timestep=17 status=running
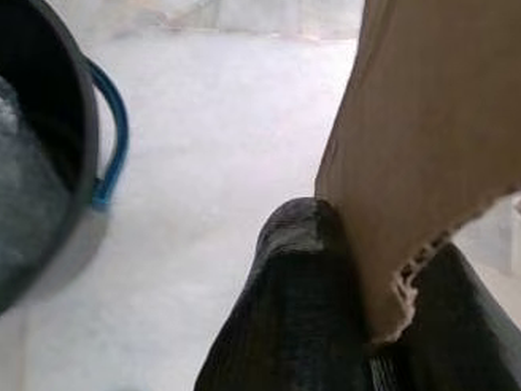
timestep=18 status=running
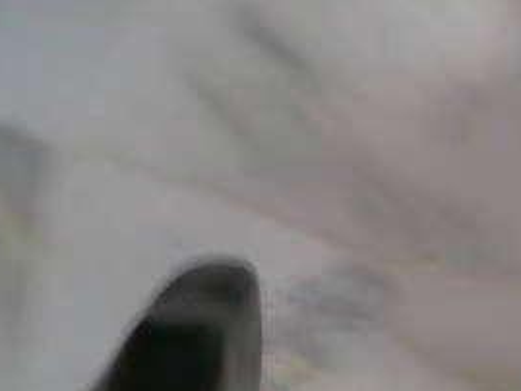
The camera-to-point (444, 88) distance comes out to 78.5cm.
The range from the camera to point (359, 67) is 79.2cm.
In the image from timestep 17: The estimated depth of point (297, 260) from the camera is 6.8cm.
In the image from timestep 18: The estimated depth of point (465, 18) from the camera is 80.4cm.
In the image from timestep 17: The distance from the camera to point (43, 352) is 68.0cm.
